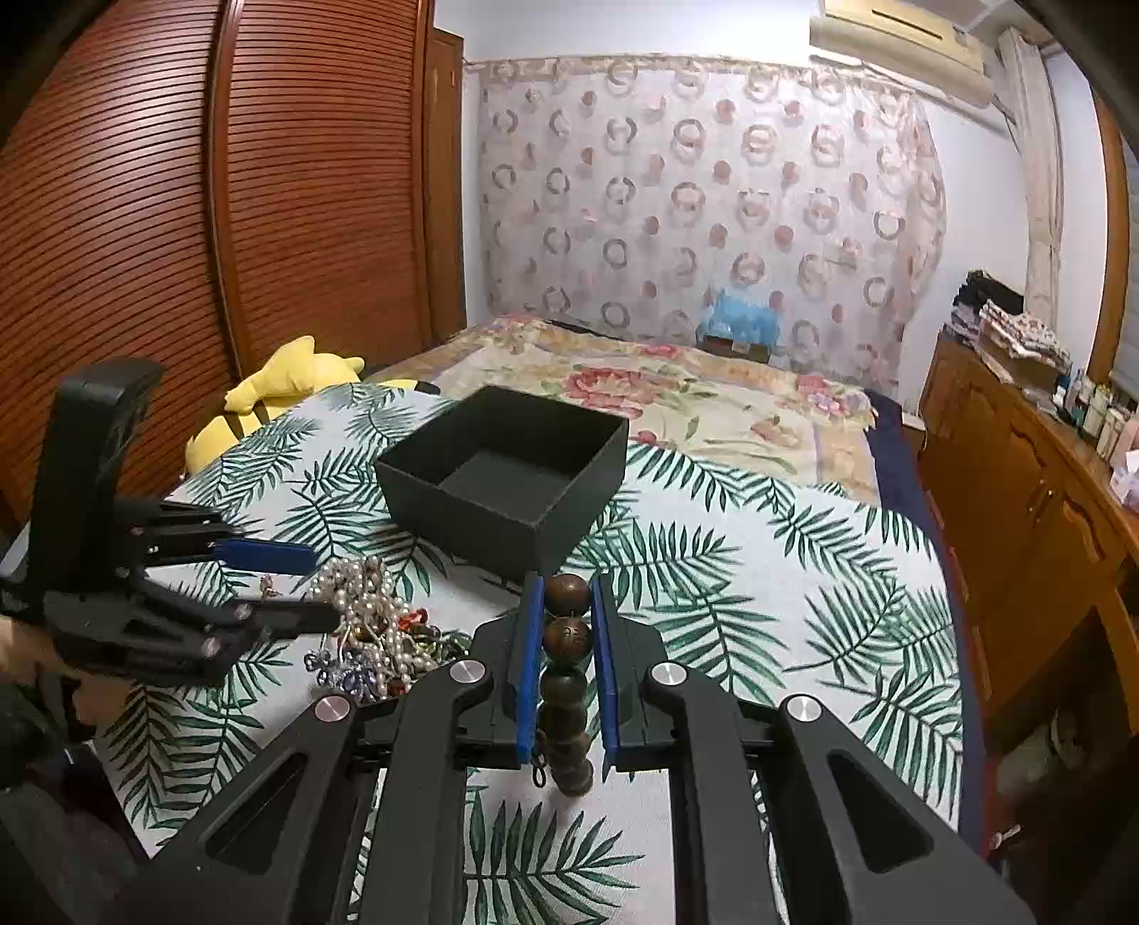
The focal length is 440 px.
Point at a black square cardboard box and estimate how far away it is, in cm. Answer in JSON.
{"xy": [507, 477], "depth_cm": 34.8}
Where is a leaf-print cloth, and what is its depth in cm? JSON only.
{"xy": [781, 589], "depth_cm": 25.2}
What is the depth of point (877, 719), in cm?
16.8
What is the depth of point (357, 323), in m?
1.13
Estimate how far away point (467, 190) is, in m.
2.00
